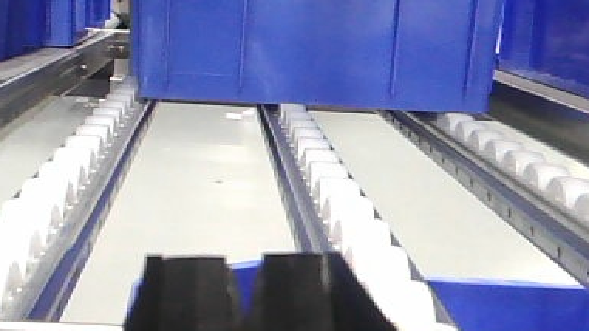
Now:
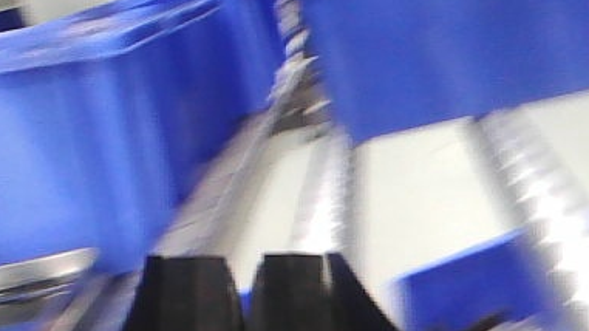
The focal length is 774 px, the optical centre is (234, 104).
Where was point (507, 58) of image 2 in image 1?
[327, 49]
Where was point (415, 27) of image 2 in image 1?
out of view
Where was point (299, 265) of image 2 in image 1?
on the gripper
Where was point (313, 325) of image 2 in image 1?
on the gripper
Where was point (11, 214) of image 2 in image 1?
out of view
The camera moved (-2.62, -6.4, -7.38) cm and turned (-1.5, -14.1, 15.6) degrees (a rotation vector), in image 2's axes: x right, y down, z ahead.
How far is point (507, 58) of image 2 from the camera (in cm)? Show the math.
Match in image 1: (327, 49)
Lens distortion: small
With the camera's turn undone = (327, 49) rotated by (1.5, 14.1, -15.6) degrees = (506, -27)
Parallax in y = -27 - 58 = -85 px
Pixels from centre = -27 - 104 = -131 px
Depth = (focal length × move down - pixels from centre × move ahead) / parallax = (774 × (-6.4) - (-131) × (-7.38)) / (-85) = (-4953.6 - 966.78) / (-85) = -5920.38 / (-85) = 69.7 cm
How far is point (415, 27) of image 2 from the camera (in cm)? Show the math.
Match in image 1: out of view, so can't triangulate
Depth by eye ≈ 72.8 cm
